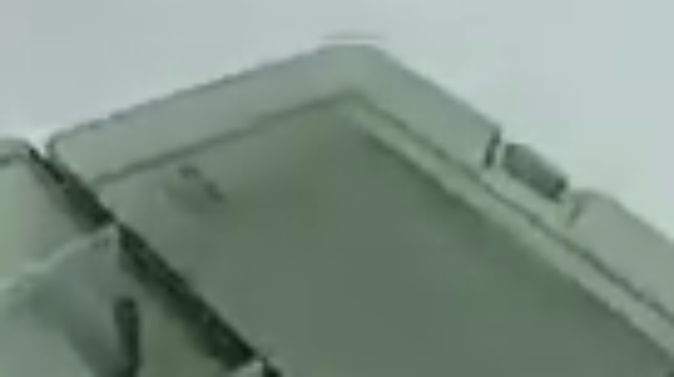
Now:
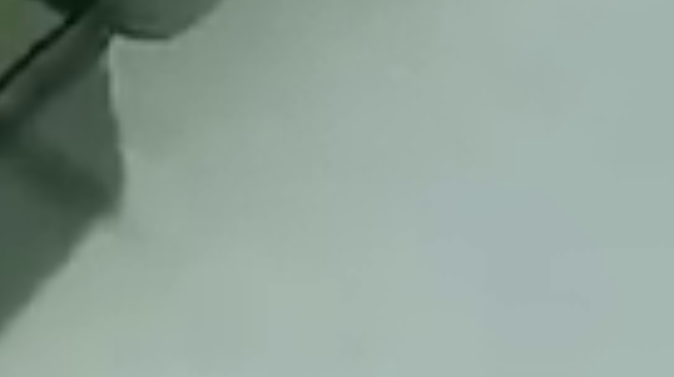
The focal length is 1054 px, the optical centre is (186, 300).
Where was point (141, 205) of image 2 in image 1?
out of view
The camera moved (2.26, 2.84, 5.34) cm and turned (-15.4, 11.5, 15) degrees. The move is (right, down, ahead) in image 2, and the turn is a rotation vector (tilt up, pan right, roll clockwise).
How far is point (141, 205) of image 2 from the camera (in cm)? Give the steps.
Match in image 1: out of view, so can't triangulate
Depth ≈ 17.5 cm
